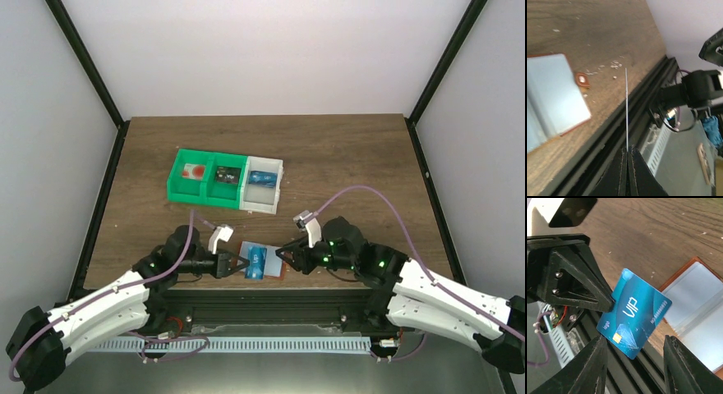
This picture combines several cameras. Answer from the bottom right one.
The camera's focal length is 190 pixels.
The side of the gripper that the card holder at [719, 324] is on is the right.
Along where the gripper points, the separation between its tips and the blue credit card at [634, 314] is 7.4cm.
